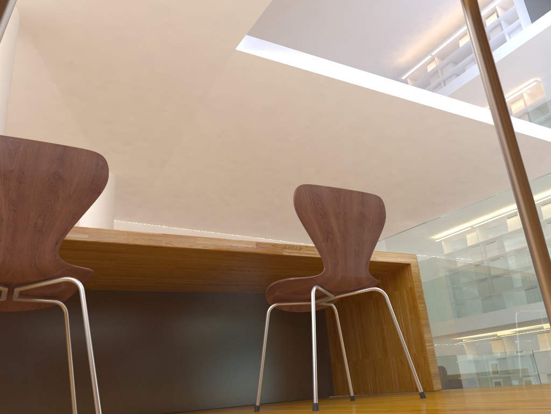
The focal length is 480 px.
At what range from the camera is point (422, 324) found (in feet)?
7.00

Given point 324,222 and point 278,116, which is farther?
point 278,116

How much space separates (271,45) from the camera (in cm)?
482

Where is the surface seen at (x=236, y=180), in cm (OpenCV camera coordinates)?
(-58, -39, 706)

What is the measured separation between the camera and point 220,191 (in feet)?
24.2

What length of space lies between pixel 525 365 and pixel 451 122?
4.46 m

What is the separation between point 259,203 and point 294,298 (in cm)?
619

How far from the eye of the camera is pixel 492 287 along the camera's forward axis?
2.01 metres

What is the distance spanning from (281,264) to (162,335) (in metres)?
0.71

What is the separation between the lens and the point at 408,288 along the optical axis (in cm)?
223

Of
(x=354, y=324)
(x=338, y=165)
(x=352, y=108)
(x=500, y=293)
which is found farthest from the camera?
(x=338, y=165)

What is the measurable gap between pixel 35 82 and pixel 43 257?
421 centimetres

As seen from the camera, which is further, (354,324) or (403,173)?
(403,173)

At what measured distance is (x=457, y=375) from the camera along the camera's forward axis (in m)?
2.09

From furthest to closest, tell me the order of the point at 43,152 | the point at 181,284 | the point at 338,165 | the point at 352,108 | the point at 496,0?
the point at 496,0, the point at 338,165, the point at 352,108, the point at 181,284, the point at 43,152

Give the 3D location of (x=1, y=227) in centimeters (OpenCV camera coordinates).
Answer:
(-64, 5, 111)

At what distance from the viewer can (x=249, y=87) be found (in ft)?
16.9

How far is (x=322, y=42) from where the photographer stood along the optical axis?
1032 centimetres

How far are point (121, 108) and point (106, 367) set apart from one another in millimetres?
3720

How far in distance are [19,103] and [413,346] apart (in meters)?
4.68

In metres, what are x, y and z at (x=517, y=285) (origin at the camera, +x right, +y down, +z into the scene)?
(0.97, 0.32, 1.92)

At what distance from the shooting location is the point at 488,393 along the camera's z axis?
1.47 meters

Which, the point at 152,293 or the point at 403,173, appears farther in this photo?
the point at 403,173
